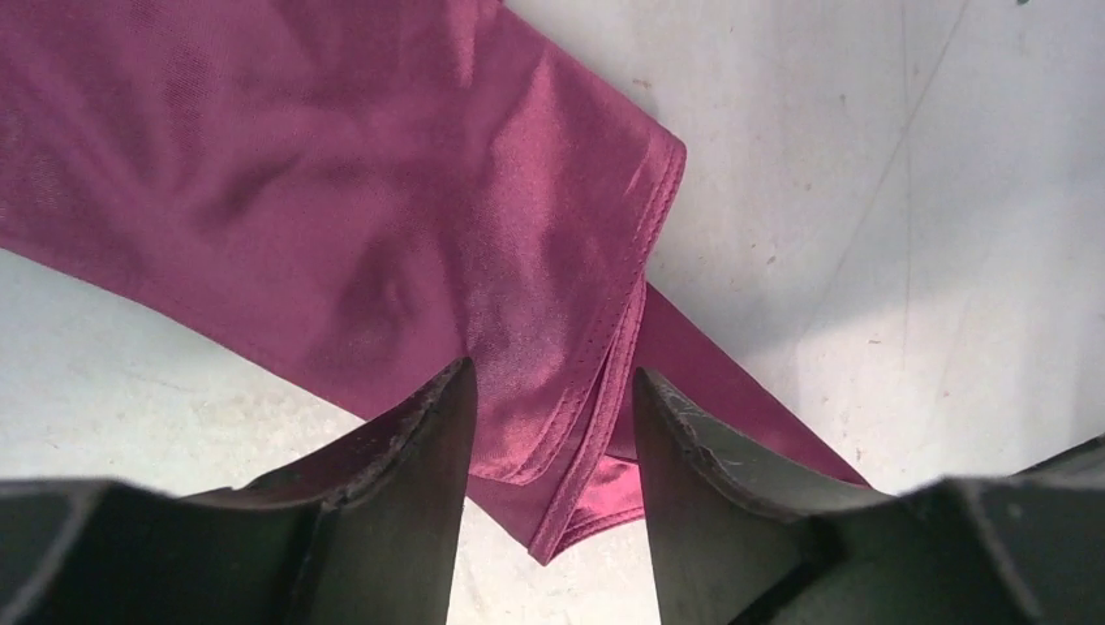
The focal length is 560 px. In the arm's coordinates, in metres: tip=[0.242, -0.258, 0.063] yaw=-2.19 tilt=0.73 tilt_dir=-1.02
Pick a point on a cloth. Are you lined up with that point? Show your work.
Cloth: at (347, 176)
Spot straight below the gripper: (510, 343)
Gap right in the image: about -0.047 m
Gap up in the image: about 0.055 m
Image right, in the arm's axes = (cos(yaw), sin(yaw)) = (cos(-2.19), sin(-2.19)) = (-0.580, -0.814)
Image up, in the arm's axes = (-sin(yaw), cos(yaw)) = (0.814, -0.580)
Move = gap right * image right + gap up * image up = -0.047 * (-0.580, -0.814) + 0.055 * (0.814, -0.580) = (0.072, 0.006) m
Goal = tip + move = (0.242, -0.258) + (0.072, 0.006) = (0.314, -0.252) m
Distance to move = sqrt(0.072^2 + 0.006^2) = 0.072 m
Lined up (within 0.02 m)? 0.072 >= 0.02, so no
